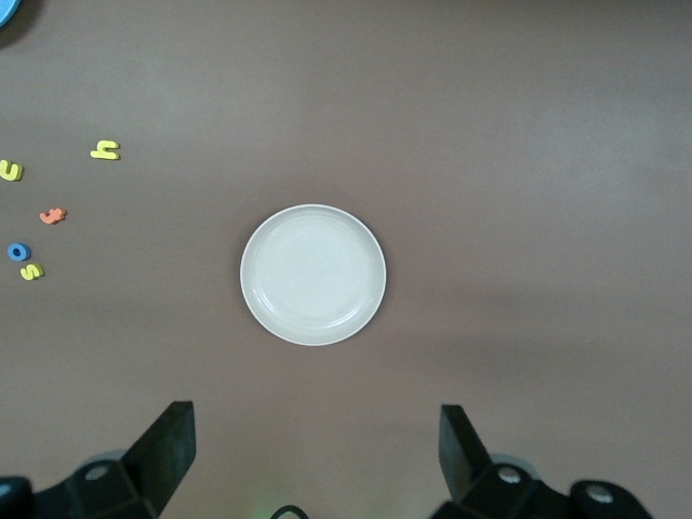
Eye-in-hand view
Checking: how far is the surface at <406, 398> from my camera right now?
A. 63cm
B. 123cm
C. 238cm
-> A
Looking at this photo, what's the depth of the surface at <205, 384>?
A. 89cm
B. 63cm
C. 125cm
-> B
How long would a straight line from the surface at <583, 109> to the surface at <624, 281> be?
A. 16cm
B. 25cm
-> B
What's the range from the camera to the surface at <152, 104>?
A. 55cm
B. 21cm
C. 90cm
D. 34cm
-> A
